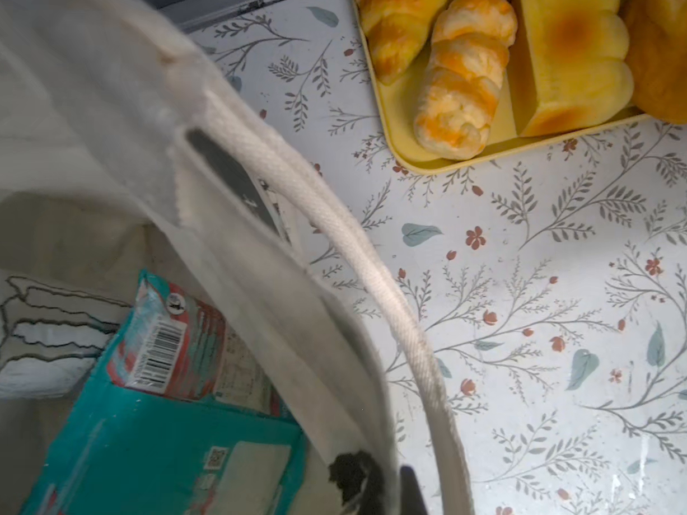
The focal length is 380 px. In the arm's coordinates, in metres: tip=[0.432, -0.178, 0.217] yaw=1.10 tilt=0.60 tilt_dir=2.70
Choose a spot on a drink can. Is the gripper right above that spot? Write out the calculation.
Drink can: at (4, 333)
Going straight down, the gripper lands at: (391, 380)
Offset right in the image ~ -0.164 m
Offset up in the image ~ 0.037 m
Image right, in the arm's axes = (cos(yaw), sin(yaw)) = (cos(1.10), sin(1.10)) = (0.454, 0.891)
Image up, in the arm's axes = (-sin(yaw), cos(yaw)) = (-0.891, 0.454)
Move = offset right * image right + offset up * image up = -0.164 * (0.454, 0.891) + 0.037 * (-0.891, 0.454) = (-0.107, -0.129) m
Target = tip + move = (0.432, -0.178) + (-0.107, -0.129) = (0.325, -0.307) m
Length of the move = sqrt((-0.107)**2 + (-0.129)**2) = 0.168 m
Lined up (within 0.02 m)? 0.168 >= 0.02, so no
